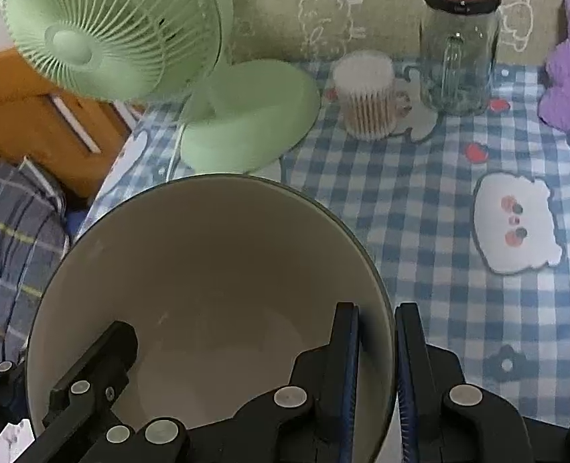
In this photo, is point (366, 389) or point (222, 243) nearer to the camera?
point (366, 389)

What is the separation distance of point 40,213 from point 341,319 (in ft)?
3.110

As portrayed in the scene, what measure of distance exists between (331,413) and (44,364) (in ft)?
0.378

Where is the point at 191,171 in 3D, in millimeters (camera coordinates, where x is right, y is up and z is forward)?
(-105, 65, 451)

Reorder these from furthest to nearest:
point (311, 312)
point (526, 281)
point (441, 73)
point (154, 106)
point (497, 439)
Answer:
point (154, 106)
point (441, 73)
point (526, 281)
point (311, 312)
point (497, 439)

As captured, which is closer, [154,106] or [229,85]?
[229,85]

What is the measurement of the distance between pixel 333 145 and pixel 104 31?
0.829ft

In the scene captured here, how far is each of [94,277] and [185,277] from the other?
0.039 metres

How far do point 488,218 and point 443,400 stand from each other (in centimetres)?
29.2

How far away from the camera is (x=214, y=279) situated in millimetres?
166

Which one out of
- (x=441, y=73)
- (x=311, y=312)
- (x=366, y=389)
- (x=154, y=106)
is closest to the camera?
(x=366, y=389)

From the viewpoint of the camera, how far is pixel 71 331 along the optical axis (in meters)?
0.143

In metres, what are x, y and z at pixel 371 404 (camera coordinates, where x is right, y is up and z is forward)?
(0.021, -0.046, 0.101)

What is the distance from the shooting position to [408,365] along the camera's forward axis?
89mm

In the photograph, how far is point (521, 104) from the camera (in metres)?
0.376

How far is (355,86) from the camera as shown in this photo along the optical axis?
1.150 ft

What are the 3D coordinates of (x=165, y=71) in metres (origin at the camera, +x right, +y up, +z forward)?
(-0.093, 0.115, 0.282)

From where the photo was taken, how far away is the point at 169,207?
156mm

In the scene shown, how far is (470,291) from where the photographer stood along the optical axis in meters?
0.300

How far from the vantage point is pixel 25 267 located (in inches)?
31.02

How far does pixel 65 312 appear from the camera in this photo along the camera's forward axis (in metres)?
0.143

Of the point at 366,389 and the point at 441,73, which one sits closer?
the point at 366,389

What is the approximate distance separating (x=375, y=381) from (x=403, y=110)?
1.209 ft
